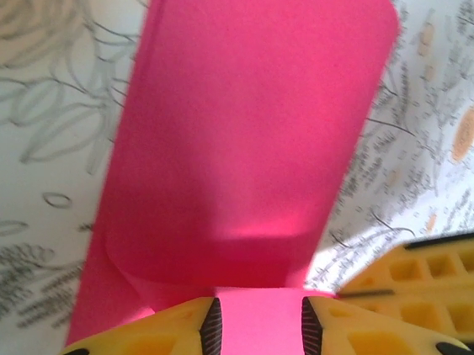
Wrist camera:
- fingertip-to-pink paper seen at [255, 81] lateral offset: left by 0.002 metres
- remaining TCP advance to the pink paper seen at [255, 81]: 0.028 metres
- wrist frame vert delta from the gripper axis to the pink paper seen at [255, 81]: up by 0.059 metres
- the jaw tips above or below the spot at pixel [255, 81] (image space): below
